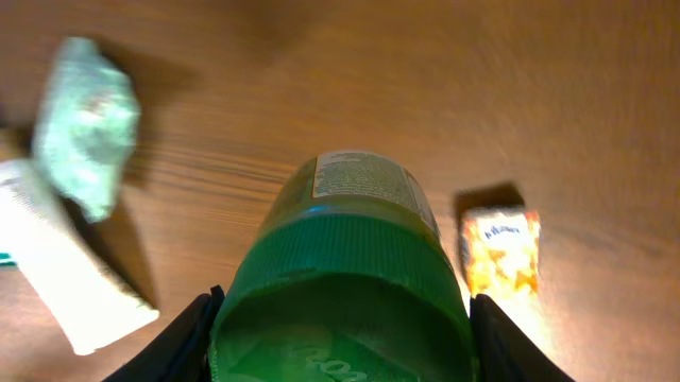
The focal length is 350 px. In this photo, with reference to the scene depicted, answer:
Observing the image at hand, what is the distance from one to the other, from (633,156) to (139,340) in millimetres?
492

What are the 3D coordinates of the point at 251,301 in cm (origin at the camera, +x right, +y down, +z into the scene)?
(-1.7, 2.3, 7.0)

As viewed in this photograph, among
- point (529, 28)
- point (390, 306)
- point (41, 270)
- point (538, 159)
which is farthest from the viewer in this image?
point (41, 270)

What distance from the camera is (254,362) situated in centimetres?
7.5

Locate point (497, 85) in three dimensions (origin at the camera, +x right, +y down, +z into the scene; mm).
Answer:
(125, -81, 267)

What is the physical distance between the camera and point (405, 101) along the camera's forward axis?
276mm

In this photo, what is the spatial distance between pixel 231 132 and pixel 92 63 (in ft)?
0.374

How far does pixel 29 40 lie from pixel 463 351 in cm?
39.1

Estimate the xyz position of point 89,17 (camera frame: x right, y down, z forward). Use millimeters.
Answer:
(-201, -140, 278)

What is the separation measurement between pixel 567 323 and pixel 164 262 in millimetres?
386

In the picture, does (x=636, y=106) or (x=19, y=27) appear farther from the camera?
(x=19, y=27)

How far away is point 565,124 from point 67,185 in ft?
1.338

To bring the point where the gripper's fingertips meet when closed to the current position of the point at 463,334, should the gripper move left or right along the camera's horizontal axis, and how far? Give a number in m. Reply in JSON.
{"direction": "right", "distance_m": 0.026}

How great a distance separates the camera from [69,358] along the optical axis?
0.376 meters

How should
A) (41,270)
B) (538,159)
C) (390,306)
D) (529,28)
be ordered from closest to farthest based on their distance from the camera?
(390,306) → (529,28) → (538,159) → (41,270)

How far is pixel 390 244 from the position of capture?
0.251 feet

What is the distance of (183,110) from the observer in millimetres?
292

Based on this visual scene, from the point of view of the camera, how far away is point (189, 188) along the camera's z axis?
1.018 feet

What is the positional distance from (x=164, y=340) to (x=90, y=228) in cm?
33.4

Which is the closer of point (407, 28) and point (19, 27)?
point (407, 28)

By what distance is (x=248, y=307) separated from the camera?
0.070 meters

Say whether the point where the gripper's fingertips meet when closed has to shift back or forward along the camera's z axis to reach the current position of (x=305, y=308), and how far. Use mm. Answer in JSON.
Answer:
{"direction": "back", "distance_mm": 25}

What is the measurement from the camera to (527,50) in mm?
259

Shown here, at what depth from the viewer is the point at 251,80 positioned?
281 mm

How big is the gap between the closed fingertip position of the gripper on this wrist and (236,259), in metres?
0.252

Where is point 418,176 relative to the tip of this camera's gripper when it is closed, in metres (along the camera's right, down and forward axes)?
(0.069, -0.046, 0.197)

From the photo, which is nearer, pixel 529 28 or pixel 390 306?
pixel 390 306
